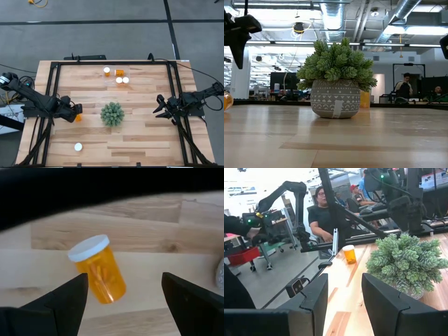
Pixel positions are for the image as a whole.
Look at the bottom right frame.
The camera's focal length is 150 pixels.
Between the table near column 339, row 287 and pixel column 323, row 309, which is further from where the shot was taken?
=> the table near column 339, row 287
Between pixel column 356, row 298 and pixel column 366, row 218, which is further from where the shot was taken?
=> pixel column 366, row 218
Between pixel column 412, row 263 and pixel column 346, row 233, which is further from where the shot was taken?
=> pixel column 346, row 233
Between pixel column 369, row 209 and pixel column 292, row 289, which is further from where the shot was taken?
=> pixel column 369, row 209
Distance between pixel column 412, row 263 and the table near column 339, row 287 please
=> 25 cm
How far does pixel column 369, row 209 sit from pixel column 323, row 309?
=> 133 cm
